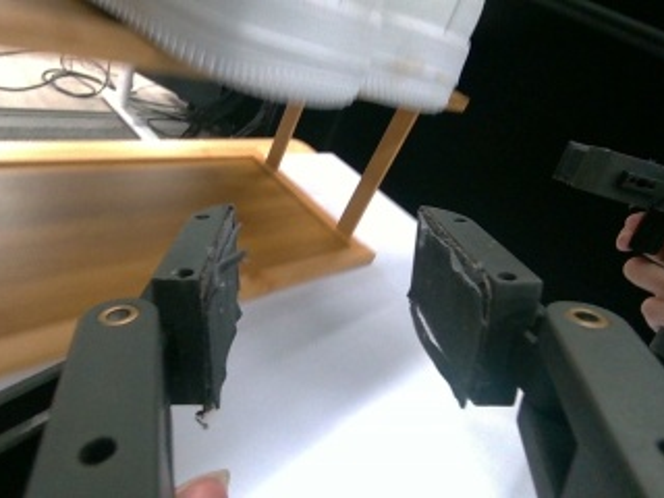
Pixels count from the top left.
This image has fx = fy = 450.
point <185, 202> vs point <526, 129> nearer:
Point <185, 202>
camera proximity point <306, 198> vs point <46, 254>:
Point <46, 254>
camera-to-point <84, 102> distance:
75 in
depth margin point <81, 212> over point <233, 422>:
3 in
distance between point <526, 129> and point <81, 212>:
41 in
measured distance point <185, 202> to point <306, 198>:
6 in
